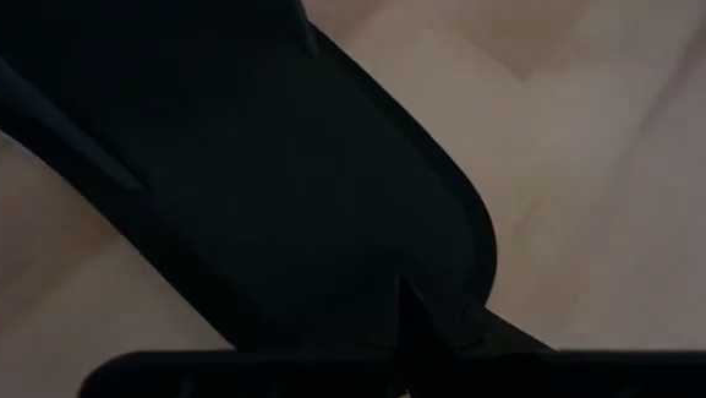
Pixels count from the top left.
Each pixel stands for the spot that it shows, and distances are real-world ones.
Between point (53, 11) and point (246, 107), how far is it? 7cm
Where along the depth axis is point (246, 107), counting from the camera? 13cm
Please tell me the depth of point (549, 129) as seen from the camera. 15cm
How far is it from point (523, 82) over to point (549, 129)? 2cm
depth from camera for point (382, 53) 15cm
